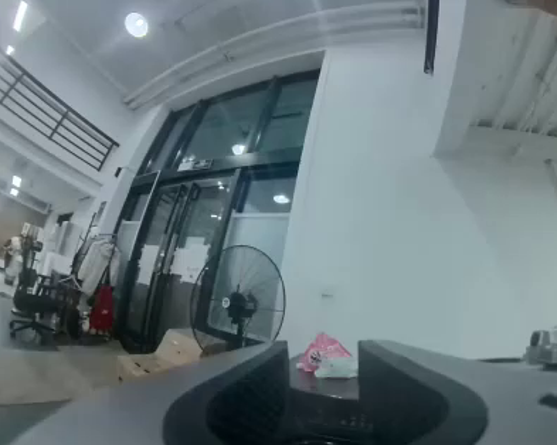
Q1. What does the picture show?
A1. A low, wide-angle view from a gripper shows a pink and white crumpled item on a dark surface, with a large fan, tall glass doors and white walls behind it.

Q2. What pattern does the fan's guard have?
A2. The fan's guard is a round grille of thin dark wires.

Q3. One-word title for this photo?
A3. Workshop

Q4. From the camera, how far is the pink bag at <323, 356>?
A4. 0.74 m

